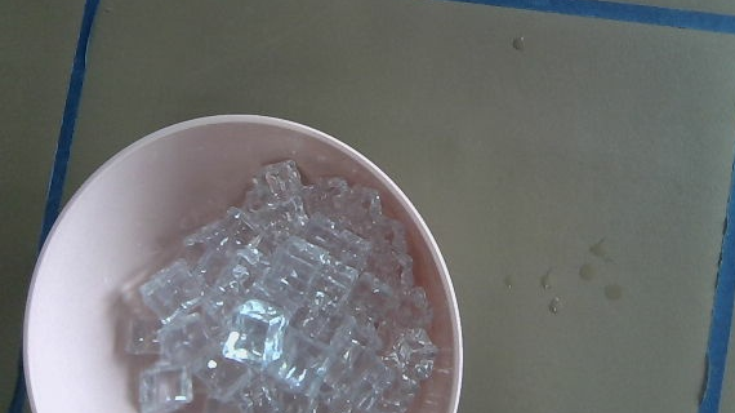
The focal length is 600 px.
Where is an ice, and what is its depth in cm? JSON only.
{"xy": [164, 385], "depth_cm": 31.9}
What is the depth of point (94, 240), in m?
0.295
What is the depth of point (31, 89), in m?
0.388
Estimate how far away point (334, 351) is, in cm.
30.5
